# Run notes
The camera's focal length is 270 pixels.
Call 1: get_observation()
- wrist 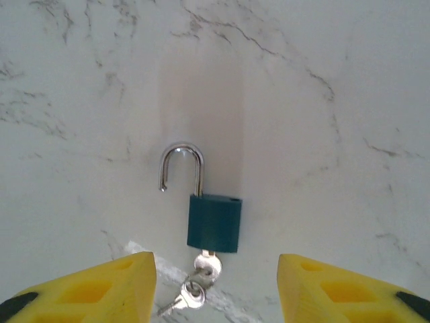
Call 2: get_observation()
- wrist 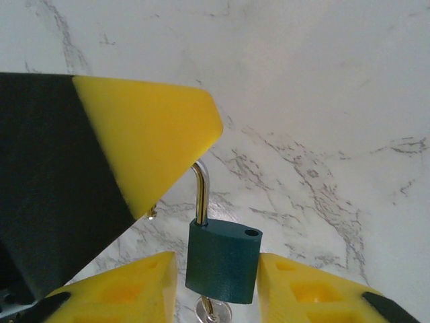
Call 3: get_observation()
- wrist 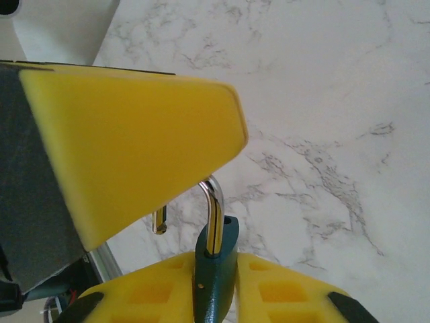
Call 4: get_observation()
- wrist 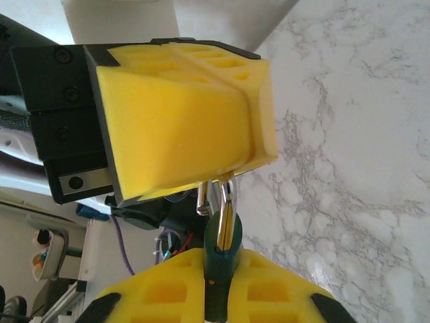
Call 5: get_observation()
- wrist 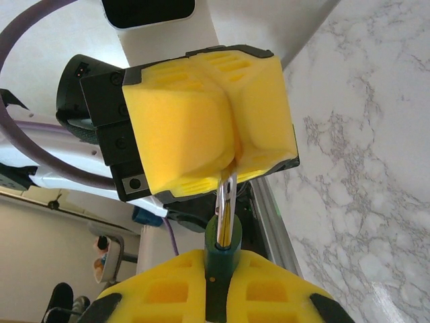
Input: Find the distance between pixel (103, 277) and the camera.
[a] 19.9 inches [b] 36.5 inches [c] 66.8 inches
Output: c
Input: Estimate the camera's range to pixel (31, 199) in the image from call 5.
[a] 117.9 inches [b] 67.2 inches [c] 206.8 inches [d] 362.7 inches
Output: a
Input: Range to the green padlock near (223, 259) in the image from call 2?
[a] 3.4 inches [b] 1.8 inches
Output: a
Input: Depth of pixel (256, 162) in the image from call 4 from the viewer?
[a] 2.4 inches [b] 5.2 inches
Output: a
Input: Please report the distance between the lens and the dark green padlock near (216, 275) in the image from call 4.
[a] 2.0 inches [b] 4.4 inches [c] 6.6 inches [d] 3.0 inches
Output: d
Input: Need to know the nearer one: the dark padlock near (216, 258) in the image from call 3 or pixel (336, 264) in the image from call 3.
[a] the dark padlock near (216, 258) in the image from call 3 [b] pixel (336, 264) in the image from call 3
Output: a
